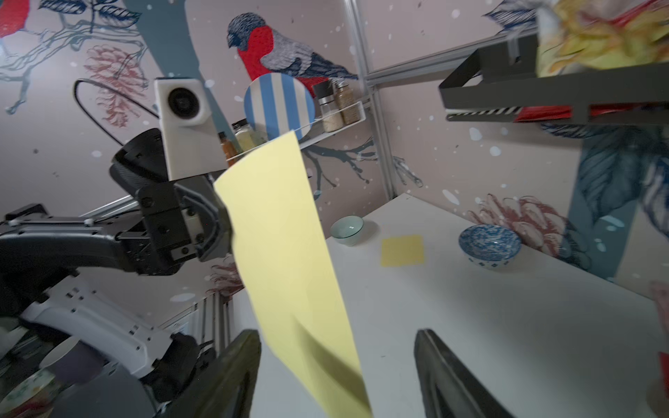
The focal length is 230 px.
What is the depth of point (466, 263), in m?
0.569
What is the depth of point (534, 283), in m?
0.479
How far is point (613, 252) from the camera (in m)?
0.439
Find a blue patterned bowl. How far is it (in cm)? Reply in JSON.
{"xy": [491, 244], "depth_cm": 56.8}
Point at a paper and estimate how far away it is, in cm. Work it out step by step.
Pixel: (402, 251)
Opposite edges: (381, 253), (423, 248)
Size in the image = sqrt((423 - 381)**2 + (253 - 248)**2) = 42 px
Real size ~ 11.7 cm
Depth = focal length * real size / size in the image = 230 * 11.7 / 42 = 64.1 cm
